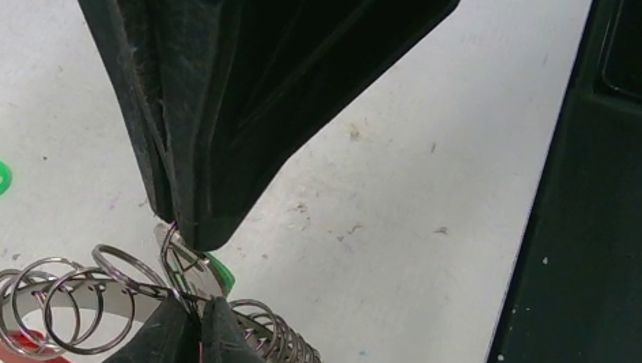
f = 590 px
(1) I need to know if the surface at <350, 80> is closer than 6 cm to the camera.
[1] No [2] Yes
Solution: [1]
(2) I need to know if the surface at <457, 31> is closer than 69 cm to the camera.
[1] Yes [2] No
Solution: [1]
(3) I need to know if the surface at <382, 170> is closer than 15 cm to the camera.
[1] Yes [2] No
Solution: [2]
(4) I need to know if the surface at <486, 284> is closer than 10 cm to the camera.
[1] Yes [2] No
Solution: [2]
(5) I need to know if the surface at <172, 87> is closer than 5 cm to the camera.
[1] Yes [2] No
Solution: [2]
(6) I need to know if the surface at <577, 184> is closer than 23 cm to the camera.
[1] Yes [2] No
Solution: [2]
